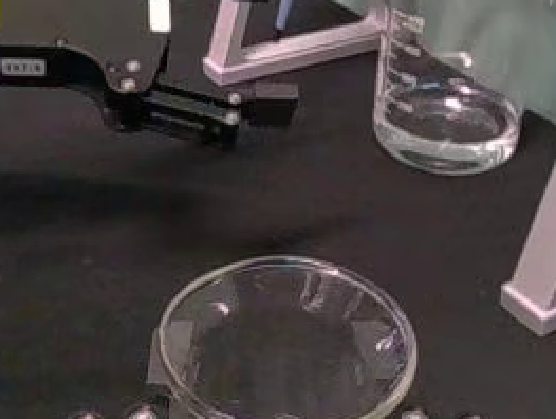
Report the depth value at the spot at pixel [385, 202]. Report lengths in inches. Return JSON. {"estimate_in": 18}
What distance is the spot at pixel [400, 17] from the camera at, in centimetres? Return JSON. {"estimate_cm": 45}
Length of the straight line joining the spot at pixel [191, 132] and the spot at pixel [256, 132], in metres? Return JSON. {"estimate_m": 0.19}
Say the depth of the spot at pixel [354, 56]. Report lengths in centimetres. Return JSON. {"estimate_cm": 62}
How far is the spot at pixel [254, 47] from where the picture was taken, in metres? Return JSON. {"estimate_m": 0.59}
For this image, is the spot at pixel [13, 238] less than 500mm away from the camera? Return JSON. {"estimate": true}
